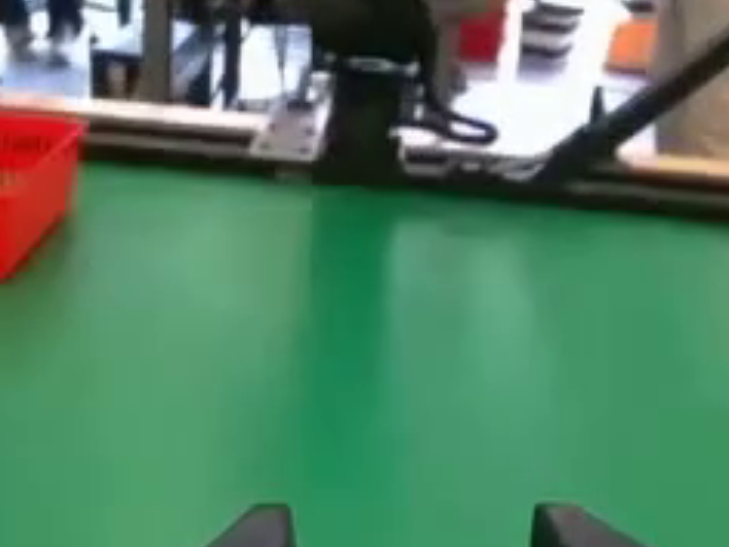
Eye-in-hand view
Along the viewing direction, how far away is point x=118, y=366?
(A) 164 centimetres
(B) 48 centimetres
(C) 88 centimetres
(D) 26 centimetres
B
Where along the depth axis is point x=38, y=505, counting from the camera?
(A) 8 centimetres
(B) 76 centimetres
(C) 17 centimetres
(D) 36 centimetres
D
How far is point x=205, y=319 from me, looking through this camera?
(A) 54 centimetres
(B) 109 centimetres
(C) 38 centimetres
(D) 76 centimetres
A
